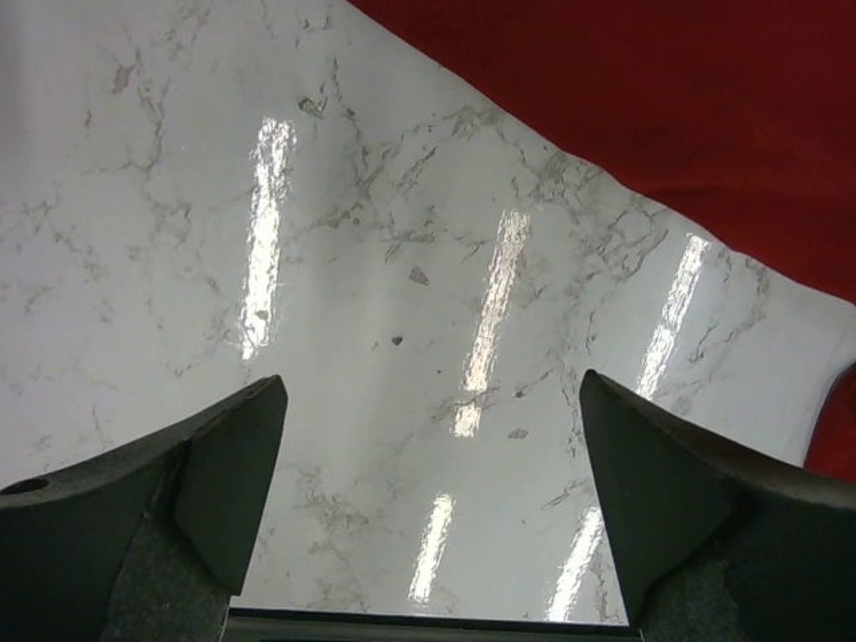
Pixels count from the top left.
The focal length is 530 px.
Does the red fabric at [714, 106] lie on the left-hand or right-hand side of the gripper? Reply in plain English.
Compared with the jaws, the red fabric at [714, 106] is off to the right.
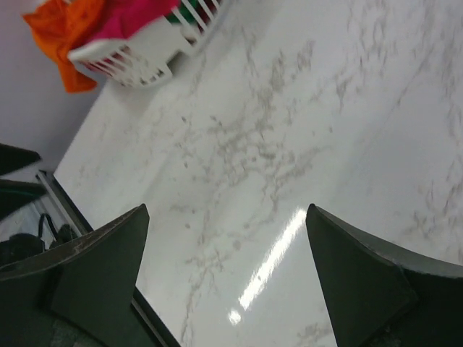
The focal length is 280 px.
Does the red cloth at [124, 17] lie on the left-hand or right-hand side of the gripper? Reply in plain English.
Compared with the jaws, the red cloth at [124, 17] is off to the left.
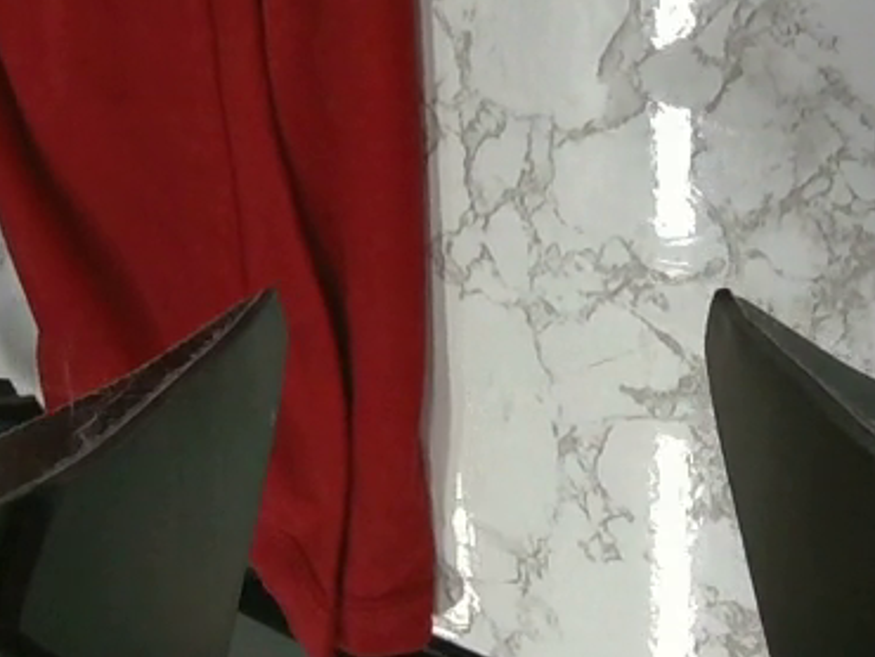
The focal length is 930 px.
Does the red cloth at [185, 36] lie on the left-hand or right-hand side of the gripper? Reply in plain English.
Compared with the jaws, the red cloth at [185, 36] is off to the left.
